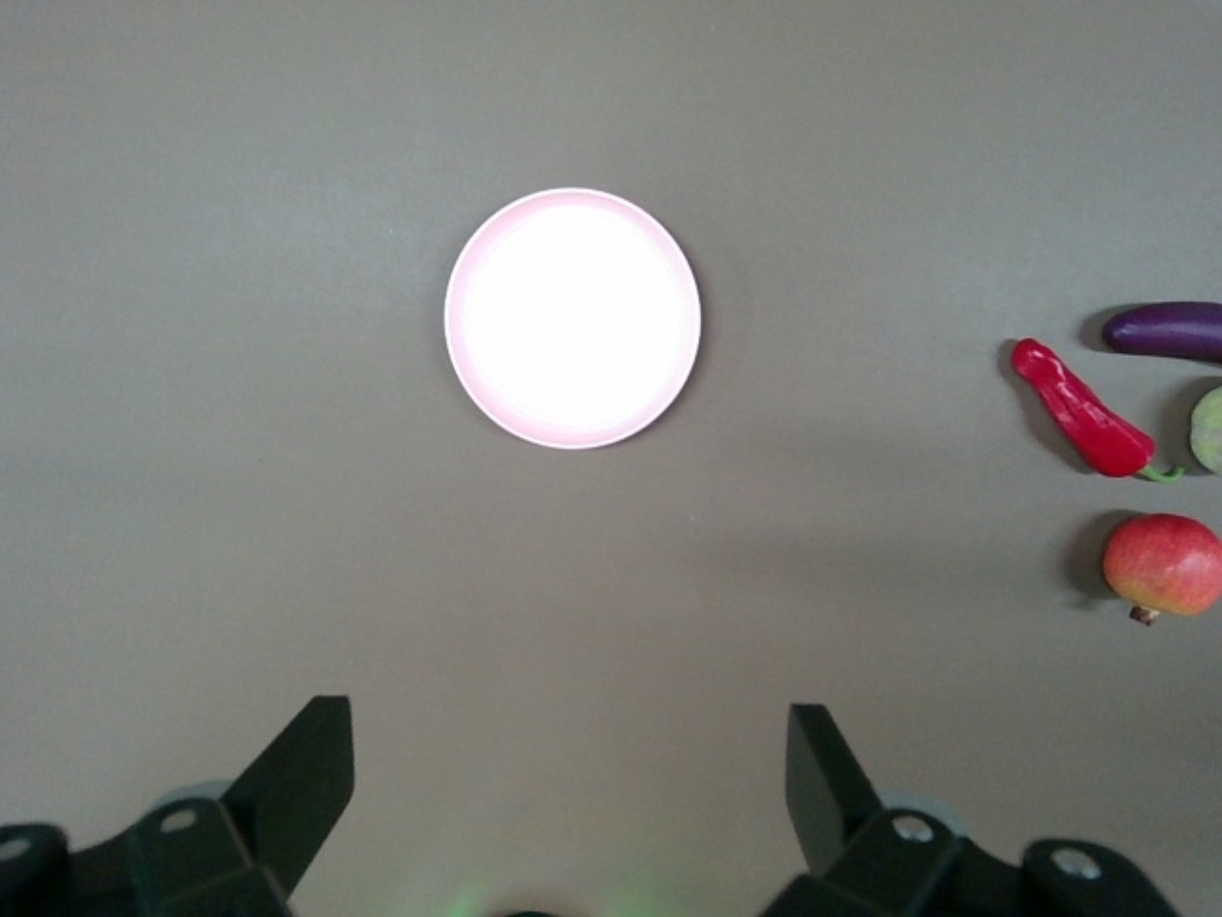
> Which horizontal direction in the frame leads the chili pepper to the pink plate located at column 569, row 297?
Left
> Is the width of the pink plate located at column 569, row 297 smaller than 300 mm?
Yes
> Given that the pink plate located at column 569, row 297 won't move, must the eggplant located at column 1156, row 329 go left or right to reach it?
Left
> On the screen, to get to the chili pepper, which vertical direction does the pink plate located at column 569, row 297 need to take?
Down
